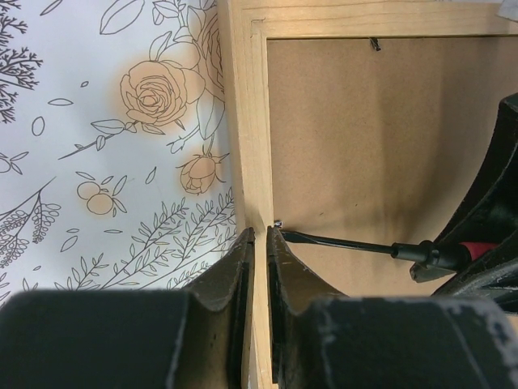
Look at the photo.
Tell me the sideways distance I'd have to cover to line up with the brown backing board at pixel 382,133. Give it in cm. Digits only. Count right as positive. 6.9
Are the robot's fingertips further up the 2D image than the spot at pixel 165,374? yes
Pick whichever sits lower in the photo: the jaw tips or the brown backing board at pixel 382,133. the jaw tips
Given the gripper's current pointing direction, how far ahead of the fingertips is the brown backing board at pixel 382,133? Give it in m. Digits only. 0.060
